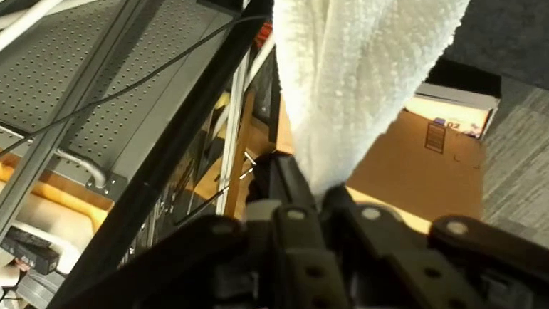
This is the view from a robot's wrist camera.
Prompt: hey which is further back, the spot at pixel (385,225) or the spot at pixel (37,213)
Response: the spot at pixel (37,213)

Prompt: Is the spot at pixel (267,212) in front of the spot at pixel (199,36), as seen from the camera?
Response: yes

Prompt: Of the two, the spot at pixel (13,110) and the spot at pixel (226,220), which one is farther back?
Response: the spot at pixel (13,110)

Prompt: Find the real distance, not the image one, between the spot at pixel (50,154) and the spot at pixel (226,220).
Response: about 105.3 cm

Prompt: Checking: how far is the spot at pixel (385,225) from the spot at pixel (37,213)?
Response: about 111.7 cm

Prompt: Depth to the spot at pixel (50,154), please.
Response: about 106.8 cm

